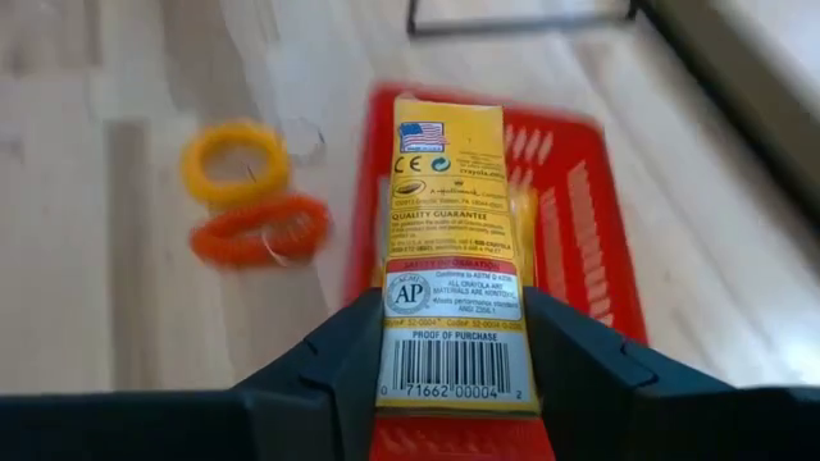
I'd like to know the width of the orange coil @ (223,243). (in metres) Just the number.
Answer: 0.030
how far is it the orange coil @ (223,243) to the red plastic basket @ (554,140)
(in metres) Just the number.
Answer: 0.170
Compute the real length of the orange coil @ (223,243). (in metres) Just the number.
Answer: 0.064
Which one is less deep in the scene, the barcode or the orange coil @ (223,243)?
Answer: barcode
